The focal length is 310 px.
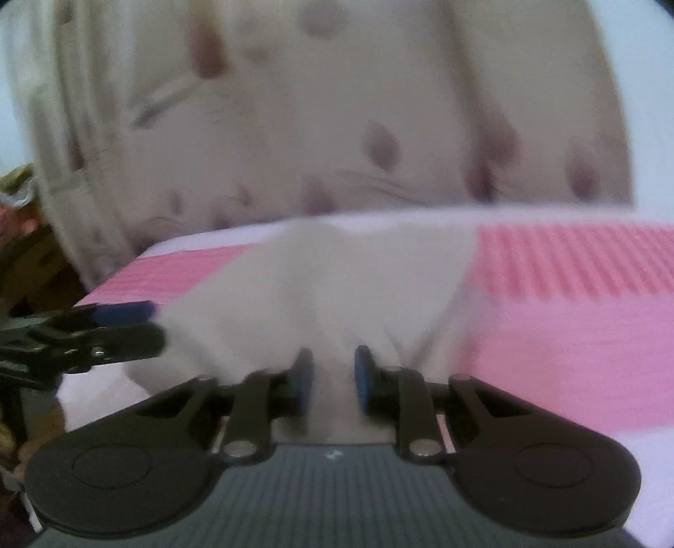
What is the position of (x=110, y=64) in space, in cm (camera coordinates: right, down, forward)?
(-52.8, -51.3, 46.0)

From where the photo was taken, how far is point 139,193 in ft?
2.145

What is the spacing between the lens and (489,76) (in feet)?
0.973

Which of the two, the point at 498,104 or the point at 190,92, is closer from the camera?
the point at 498,104

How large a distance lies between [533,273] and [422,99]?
0.952 feet

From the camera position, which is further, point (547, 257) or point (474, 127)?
point (474, 127)

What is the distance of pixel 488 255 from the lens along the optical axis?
0.949ft

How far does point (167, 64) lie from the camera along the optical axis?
1.514ft

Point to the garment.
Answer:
(337,287)

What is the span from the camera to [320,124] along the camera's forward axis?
1.488 ft

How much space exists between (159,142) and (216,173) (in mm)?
180

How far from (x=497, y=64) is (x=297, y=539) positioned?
1.453ft

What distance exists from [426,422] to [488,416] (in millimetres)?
15

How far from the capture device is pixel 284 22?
366mm

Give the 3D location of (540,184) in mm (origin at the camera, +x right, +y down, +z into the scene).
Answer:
(286, -139, 362)

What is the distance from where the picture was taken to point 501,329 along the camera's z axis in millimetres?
199

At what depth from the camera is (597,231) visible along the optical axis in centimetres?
27.2

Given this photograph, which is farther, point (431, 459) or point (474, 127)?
point (474, 127)
